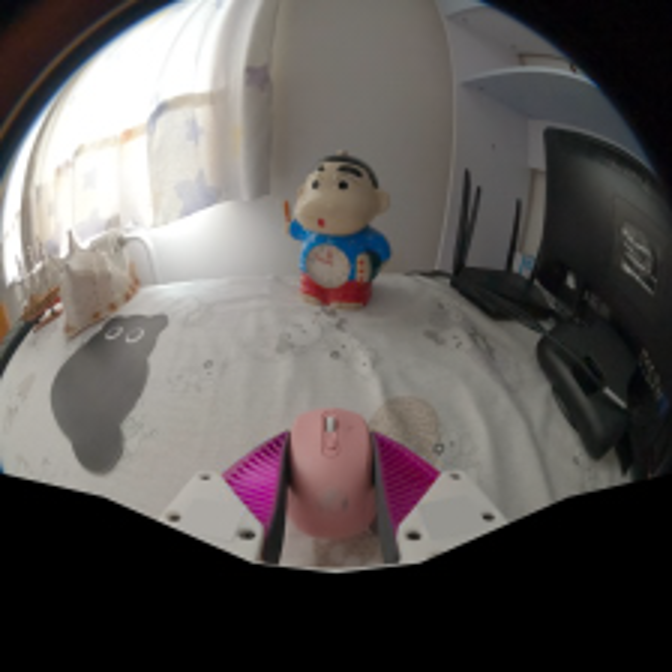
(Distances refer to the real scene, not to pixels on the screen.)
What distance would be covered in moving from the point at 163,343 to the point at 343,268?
275 millimetres

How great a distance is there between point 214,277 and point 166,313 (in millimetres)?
365

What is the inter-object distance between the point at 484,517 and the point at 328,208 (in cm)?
32.3

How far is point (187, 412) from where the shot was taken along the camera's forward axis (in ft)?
0.749

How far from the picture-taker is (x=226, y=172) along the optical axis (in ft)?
1.695

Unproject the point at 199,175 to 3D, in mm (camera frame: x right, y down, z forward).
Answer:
(-326, -379, 472)

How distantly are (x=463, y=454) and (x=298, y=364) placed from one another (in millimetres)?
199

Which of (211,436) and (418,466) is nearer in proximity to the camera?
(418,466)

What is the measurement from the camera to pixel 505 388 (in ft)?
0.875

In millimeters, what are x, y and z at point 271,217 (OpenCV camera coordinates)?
(-170, -308, 626)

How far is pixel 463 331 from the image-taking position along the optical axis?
36.0 centimetres

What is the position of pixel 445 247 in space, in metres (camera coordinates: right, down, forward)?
(0.301, -0.241, 0.653)

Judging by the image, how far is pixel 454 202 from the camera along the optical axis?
22.56 inches

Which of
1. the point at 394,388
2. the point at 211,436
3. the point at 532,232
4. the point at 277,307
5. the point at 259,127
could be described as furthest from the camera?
the point at 532,232

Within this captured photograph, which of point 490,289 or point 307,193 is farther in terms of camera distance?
point 490,289

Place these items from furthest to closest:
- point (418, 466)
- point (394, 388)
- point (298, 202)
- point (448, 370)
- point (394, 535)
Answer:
1. point (298, 202)
2. point (448, 370)
3. point (394, 388)
4. point (418, 466)
5. point (394, 535)

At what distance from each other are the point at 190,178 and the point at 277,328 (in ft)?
1.462

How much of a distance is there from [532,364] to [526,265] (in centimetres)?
44.4

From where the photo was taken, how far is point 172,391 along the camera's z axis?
246 millimetres

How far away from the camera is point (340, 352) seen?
0.313 metres

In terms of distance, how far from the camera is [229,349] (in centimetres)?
30.9

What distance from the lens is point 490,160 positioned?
0.493 metres

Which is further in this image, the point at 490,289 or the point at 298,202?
the point at 490,289
